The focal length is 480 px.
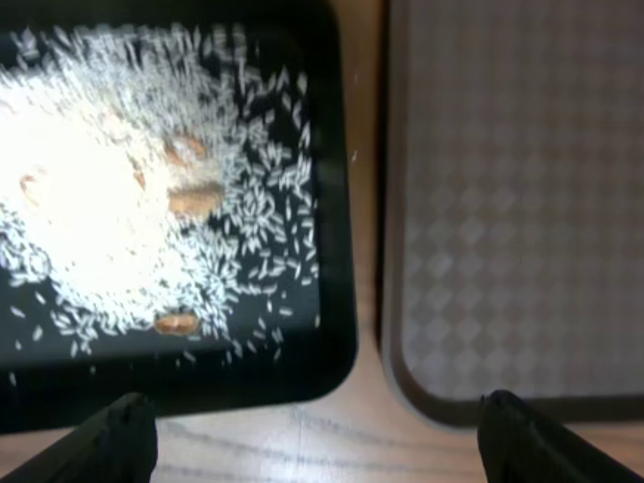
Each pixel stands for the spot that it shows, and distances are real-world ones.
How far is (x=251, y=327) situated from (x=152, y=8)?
0.518 feet

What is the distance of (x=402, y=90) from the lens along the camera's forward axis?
9.89 inches

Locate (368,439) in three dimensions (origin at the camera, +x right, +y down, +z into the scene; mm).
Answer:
(24, 104, 252)

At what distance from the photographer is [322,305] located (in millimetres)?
247

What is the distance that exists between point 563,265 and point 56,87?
276mm

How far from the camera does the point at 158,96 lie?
232 mm

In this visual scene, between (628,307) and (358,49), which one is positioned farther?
(628,307)

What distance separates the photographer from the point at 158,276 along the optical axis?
23.2 cm

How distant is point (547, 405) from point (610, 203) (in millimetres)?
119

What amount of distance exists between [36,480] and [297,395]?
0.519ft

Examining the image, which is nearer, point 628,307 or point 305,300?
point 305,300

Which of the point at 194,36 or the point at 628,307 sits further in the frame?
the point at 628,307

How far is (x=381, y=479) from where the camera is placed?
25.3 centimetres

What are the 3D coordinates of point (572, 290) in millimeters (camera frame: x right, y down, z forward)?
(140, 27, 268)

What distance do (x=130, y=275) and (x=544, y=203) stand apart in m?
0.22

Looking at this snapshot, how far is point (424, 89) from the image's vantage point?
253 millimetres

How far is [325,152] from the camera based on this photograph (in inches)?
9.51

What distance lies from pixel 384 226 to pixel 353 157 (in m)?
0.04

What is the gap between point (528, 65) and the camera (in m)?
0.26

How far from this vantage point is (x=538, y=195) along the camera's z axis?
0.867 feet

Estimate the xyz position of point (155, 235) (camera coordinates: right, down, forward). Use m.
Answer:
(-0.080, -0.003, 0.230)
